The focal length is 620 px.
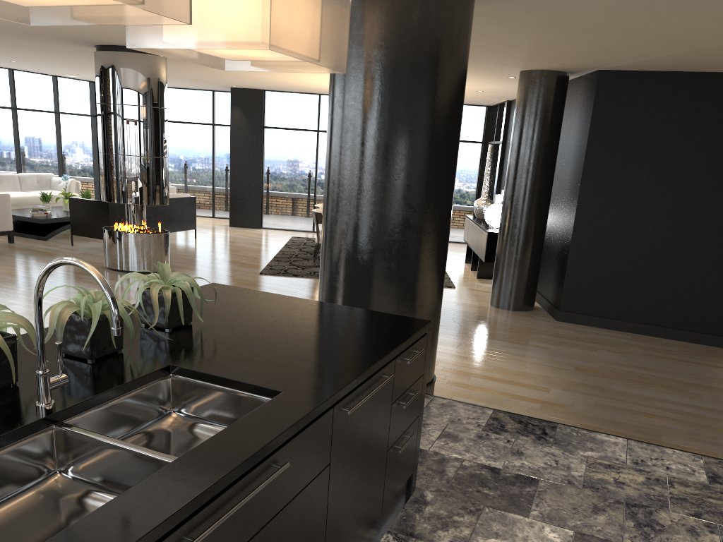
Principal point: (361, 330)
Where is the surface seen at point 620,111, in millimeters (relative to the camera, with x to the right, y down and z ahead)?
(2709, -2300, 6525)

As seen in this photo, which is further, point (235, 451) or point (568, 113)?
point (568, 113)

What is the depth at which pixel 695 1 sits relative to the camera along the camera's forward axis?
11.9ft

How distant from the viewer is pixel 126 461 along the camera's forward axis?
1548mm

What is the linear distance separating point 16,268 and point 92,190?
6.61 m

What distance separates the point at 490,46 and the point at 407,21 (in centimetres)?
243

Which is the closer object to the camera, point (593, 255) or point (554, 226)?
point (593, 255)

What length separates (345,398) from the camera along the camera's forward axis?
77.3 inches

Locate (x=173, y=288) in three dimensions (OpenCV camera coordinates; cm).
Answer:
(-71, -16, 234)

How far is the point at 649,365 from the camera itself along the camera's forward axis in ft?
19.3

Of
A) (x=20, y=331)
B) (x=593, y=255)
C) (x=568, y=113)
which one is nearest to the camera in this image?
(x=20, y=331)

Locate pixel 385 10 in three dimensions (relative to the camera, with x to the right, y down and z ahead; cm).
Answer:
(13, -179, 349)

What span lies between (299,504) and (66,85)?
45.0 ft

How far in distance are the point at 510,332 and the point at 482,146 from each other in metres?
6.89

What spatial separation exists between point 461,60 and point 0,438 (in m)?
3.31

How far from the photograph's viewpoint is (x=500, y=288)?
7620 millimetres

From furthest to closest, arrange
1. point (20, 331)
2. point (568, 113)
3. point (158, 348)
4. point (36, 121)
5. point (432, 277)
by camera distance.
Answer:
point (36, 121) → point (568, 113) → point (20, 331) → point (432, 277) → point (158, 348)

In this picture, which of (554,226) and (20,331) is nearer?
(20,331)

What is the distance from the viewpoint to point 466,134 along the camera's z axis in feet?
40.8

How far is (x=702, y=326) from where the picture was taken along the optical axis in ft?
22.0

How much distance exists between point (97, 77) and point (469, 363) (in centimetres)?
576

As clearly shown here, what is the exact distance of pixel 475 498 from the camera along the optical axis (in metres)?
2.97

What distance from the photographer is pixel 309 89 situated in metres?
11.5
